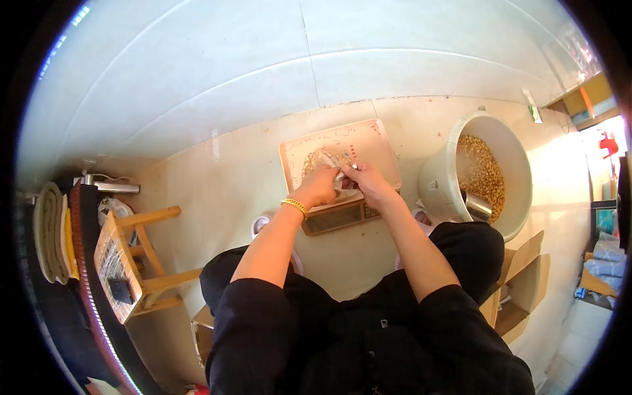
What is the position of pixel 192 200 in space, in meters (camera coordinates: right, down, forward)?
(-0.562, -0.011, 0.753)

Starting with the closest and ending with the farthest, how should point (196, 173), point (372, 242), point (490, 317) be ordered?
point (490, 317), point (372, 242), point (196, 173)

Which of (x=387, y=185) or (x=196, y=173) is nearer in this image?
(x=387, y=185)

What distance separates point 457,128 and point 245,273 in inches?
19.96

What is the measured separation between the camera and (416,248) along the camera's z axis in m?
0.317

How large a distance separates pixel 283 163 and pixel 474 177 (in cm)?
60.5

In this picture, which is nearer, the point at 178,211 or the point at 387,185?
the point at 387,185

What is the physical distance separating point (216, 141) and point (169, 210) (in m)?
0.359

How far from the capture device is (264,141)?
0.738 m

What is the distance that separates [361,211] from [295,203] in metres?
0.375

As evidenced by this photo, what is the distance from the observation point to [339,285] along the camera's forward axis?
2.303ft

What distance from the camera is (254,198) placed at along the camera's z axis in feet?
2.394

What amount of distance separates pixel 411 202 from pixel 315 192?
0.468 meters

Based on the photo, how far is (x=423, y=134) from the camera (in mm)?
690

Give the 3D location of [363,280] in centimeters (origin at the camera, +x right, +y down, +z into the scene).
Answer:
(14.8, 28.2, 69.4)

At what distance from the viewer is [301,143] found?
0.599 meters

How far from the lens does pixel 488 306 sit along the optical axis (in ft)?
1.085

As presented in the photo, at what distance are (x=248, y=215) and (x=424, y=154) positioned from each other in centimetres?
69.9

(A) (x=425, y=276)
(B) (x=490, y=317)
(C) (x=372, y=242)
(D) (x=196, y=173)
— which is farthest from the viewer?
(D) (x=196, y=173)

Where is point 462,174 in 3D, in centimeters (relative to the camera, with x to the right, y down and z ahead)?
(42.9, -8.7, 51.4)

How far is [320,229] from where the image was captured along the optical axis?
68.1 cm

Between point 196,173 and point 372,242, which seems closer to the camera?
point 372,242

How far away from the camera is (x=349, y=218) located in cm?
66.2
